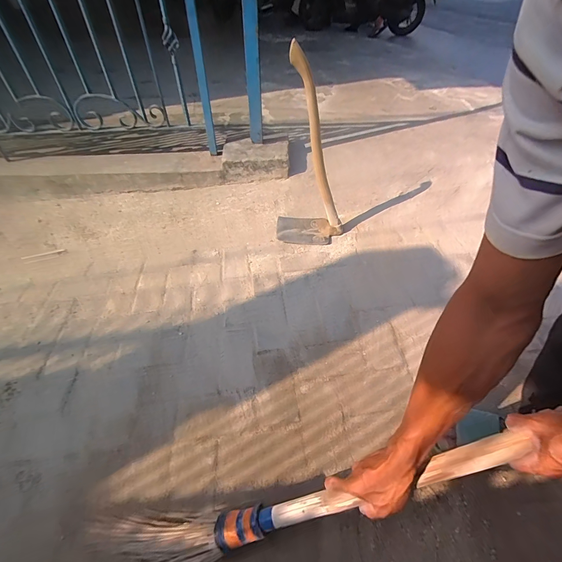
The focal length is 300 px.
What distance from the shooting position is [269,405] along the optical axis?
30.42 inches

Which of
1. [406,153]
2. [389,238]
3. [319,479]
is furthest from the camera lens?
[406,153]

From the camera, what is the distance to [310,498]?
506mm

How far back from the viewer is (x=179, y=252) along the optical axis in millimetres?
1206

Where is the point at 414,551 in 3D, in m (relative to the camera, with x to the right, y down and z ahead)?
(0.260, 0.526, 0.583)

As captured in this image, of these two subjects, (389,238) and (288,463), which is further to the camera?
(389,238)

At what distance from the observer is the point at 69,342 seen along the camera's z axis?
93.7 centimetres

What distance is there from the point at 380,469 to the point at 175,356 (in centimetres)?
64.7

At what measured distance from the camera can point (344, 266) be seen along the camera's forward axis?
44.07 inches

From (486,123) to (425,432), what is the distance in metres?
2.04

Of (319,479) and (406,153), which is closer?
(319,479)

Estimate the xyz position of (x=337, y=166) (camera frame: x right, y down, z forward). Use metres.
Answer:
(0.280, -0.565, 1.484)

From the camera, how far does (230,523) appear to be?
21.29 inches

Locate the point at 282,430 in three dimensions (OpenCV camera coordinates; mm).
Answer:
(3, 367, 737)

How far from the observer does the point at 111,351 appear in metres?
0.91

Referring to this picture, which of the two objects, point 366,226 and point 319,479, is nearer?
point 319,479

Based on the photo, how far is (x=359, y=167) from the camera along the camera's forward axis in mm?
1495

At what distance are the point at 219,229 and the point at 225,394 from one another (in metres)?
0.75

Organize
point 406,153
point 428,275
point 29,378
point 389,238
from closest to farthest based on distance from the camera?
point 29,378 → point 428,275 → point 389,238 → point 406,153

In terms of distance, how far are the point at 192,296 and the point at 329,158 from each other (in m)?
1.01

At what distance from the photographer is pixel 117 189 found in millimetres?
1416

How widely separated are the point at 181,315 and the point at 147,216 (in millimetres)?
619

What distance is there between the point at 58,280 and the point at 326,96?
79.19 inches
